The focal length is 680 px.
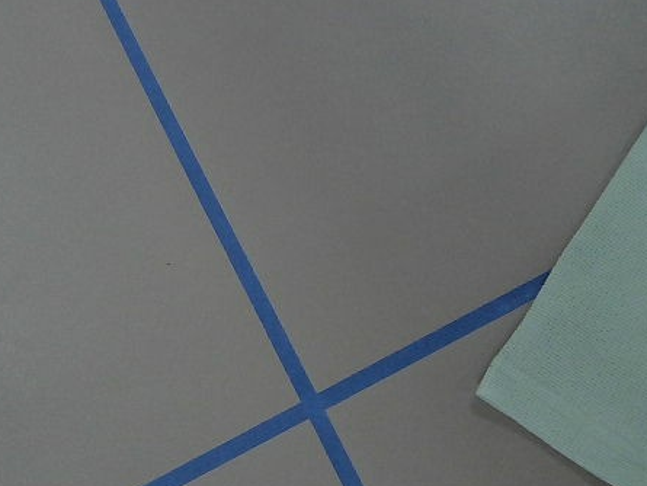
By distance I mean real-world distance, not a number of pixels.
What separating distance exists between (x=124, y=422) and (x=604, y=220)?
29.3 centimetres

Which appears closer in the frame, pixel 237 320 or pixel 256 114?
pixel 237 320

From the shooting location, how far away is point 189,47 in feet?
1.410

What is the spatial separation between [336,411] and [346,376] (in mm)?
20

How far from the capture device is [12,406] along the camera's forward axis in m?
0.392

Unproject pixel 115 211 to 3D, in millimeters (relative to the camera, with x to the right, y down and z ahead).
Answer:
(-128, -19, 411)

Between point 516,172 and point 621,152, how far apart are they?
0.058m

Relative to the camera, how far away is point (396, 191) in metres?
0.398

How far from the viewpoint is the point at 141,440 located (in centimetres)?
38.1

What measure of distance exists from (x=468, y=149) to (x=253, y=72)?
140 millimetres

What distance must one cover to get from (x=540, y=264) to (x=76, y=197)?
0.916 ft

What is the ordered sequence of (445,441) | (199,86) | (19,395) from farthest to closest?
(199,86), (19,395), (445,441)

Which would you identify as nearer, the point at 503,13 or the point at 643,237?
the point at 643,237

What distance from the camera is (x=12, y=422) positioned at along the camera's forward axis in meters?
0.390

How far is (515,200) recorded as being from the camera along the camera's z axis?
15.39 inches

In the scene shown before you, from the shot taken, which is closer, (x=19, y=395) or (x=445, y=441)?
(x=445, y=441)

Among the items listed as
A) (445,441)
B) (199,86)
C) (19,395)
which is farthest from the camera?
(199,86)

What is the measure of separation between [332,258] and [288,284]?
30 mm

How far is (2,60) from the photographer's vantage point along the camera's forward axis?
1.445 ft

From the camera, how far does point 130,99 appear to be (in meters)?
0.426

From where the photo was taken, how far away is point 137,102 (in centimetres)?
42.5

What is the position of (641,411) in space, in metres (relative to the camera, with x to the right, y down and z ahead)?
(0.165, 0.087, 0.361)

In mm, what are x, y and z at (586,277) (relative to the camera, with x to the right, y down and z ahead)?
(143, 19, 378)
